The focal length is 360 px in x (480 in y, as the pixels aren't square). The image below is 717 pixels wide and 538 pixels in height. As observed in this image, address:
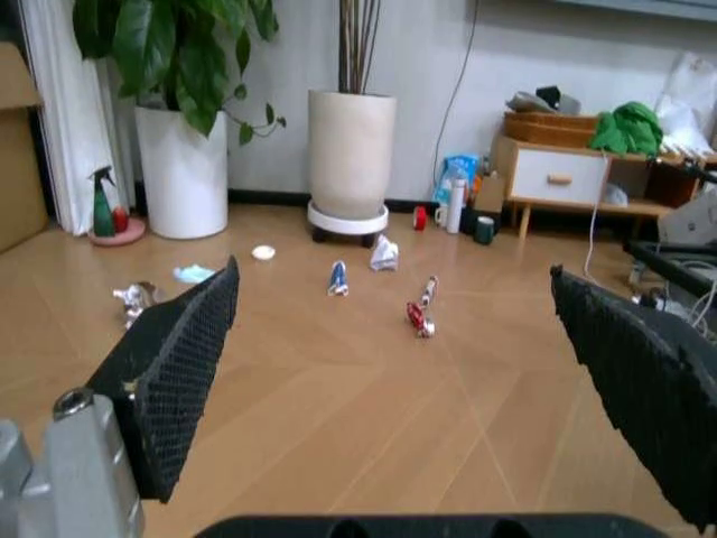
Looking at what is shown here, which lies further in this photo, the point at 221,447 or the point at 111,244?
the point at 111,244

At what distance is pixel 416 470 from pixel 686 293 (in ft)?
4.228

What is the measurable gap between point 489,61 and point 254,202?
4.806ft

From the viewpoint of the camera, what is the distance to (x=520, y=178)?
187.3 centimetres

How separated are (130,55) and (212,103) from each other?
28.7cm

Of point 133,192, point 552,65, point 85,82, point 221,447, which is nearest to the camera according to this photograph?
point 221,447

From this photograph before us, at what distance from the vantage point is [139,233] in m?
1.579

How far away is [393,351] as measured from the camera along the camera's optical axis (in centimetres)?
108.6

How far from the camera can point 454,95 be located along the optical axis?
6.710 ft

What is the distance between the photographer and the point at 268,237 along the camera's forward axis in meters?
1.725

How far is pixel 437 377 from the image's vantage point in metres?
1.008

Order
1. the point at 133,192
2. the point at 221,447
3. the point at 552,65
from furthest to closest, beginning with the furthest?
the point at 552,65 > the point at 133,192 > the point at 221,447

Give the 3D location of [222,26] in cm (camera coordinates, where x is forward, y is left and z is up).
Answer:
(172.2, 63.8, 88.2)

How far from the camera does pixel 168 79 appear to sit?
1.444m

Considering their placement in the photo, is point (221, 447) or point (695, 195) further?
point (695, 195)

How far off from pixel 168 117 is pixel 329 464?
1.256 m

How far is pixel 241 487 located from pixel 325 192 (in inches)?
43.46

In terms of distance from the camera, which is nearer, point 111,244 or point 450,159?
point 111,244

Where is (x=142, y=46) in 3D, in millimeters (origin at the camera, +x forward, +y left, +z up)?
(1262, 750, 595)

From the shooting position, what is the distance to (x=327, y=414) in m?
0.863

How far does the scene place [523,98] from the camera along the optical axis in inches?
72.88

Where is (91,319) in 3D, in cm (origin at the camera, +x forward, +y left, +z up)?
(108.0, 79.9, -11.1)

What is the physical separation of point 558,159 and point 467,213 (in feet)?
1.619
